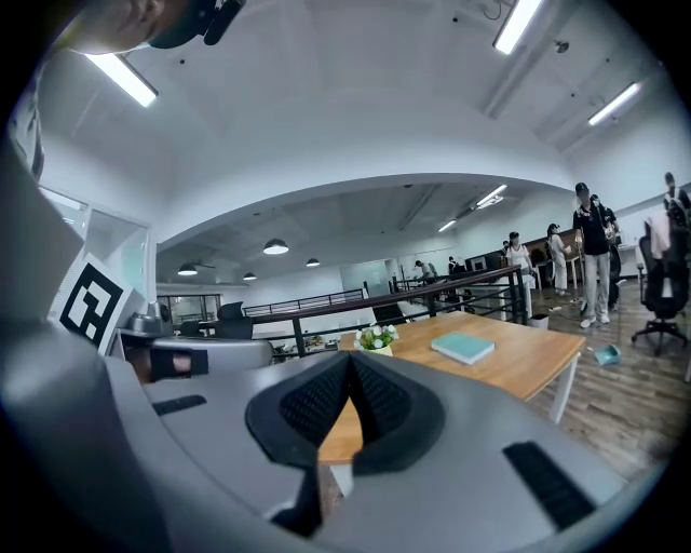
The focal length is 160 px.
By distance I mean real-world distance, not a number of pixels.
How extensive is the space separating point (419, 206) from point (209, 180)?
5.032 metres

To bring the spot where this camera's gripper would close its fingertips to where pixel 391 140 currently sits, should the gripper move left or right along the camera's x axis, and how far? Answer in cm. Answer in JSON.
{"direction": "right", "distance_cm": 46.8}

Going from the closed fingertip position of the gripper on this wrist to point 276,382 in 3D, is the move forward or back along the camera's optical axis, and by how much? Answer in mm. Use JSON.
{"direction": "back", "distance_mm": 49}

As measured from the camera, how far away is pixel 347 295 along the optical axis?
596.7cm

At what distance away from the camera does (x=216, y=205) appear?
58.01 inches

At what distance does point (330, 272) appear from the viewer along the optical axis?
5.873 metres

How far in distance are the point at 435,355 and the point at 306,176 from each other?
1769 mm

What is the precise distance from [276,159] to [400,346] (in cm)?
206.8

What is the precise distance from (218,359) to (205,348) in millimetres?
13

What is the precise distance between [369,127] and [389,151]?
0.427 meters

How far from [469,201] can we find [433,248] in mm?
2089

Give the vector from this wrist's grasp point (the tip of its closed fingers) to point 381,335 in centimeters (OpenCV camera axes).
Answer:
(14.2, 22.0, 55.5)

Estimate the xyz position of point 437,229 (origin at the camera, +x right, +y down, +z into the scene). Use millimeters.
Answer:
(3356, -1615, 5678)

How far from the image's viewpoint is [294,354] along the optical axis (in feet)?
4.508

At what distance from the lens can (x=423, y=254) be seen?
18.574 feet

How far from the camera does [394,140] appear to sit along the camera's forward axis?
1.499 m

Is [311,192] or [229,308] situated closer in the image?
[229,308]

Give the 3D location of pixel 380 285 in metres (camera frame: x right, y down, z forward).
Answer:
(1.142, 0.526, 5.999)

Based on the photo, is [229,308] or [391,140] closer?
[229,308]

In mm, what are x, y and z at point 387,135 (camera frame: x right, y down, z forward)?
(420, -1552, 1506)

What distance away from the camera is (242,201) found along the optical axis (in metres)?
1.465

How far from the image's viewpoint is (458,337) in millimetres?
656

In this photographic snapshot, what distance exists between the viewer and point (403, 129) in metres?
1.520

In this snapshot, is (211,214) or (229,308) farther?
(211,214)

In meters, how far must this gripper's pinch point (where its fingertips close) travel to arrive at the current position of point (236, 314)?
1.564
